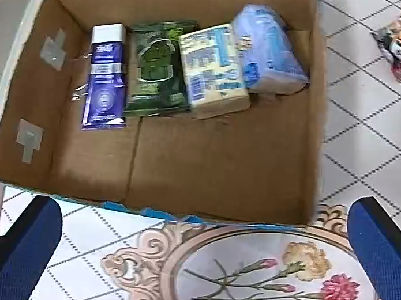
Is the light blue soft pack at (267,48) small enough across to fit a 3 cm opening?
no
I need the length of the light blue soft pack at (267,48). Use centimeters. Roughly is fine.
10
